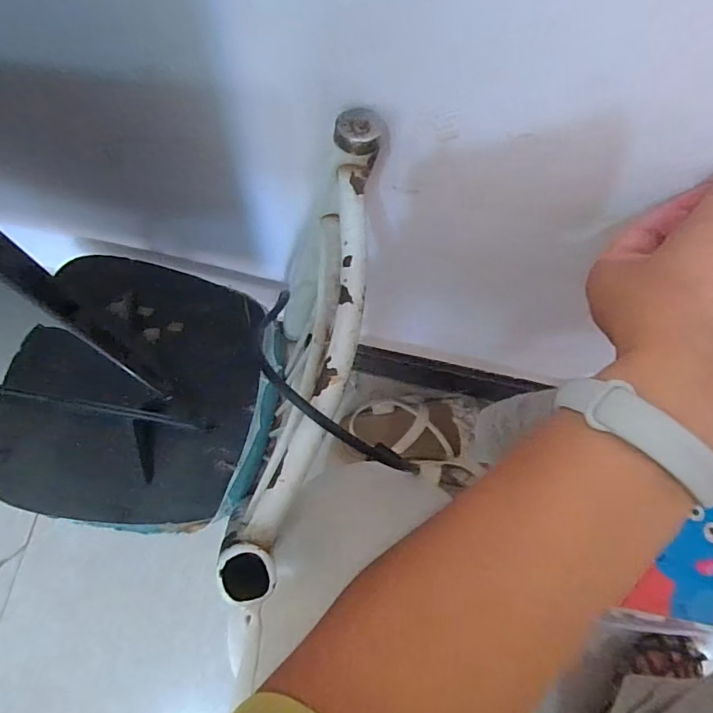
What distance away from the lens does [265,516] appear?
0.737 ft

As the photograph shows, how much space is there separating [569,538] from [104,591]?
66.1 cm

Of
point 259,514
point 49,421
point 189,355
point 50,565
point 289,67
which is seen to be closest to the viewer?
point 259,514

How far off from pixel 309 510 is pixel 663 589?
1.924 feet

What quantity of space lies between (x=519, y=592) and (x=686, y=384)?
0.101m

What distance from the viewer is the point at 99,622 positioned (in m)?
0.632

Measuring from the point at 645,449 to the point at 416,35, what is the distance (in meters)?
0.204

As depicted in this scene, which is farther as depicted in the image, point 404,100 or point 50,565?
point 50,565

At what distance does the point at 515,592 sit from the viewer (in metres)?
0.192

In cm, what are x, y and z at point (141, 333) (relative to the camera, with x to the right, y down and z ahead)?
(-21.0, -2.1, 47.6)

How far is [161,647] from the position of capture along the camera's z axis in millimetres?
638

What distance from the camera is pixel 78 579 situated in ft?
2.105

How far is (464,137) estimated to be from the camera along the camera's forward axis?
0.291m

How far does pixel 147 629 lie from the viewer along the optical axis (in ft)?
2.098

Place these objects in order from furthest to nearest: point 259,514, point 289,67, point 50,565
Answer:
point 50,565 → point 289,67 → point 259,514

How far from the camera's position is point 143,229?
572 mm

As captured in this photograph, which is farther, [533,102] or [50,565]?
[50,565]

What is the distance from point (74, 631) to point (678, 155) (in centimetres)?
77.8

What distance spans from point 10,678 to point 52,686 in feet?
0.162

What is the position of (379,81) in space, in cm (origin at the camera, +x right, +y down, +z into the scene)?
(1.0, -14.0, 26.5)

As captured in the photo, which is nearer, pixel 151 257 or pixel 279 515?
pixel 279 515

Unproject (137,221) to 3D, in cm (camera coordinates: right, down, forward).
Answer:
(-25.4, -15.4, 56.6)

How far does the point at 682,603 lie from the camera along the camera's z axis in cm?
64.6
